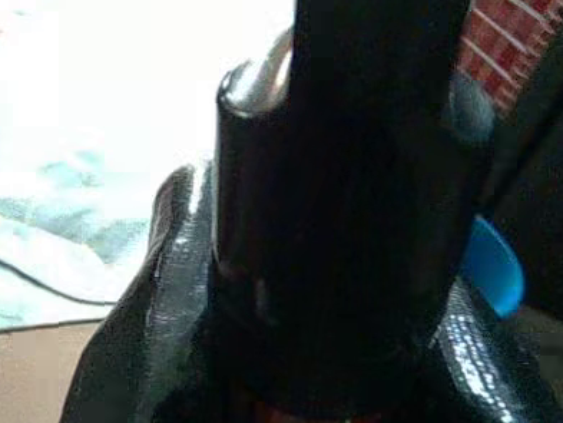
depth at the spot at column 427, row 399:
2.4 inches
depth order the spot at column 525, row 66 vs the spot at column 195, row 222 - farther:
The spot at column 525, row 66
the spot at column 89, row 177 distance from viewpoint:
47.3 inches
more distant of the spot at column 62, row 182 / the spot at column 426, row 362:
The spot at column 62, row 182
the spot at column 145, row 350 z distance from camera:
2.3 inches
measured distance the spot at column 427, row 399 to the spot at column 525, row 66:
38.2 inches
